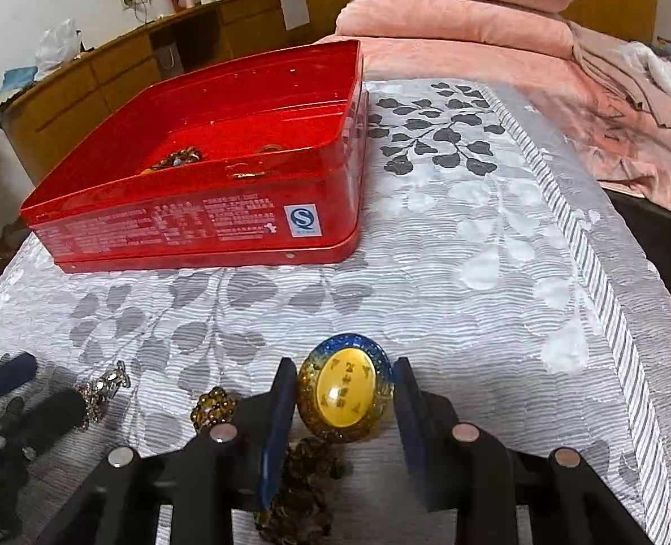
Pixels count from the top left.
Distance of the spot at (52, 249) from the lens?
Around 7.8 inches.
Which is the more faraway one, the spot at (171, 199) or the spot at (262, 38)?
The spot at (262, 38).
What depth would a depth sensor at the camera report for the spot at (401, 189)?
Around 8.5 inches.
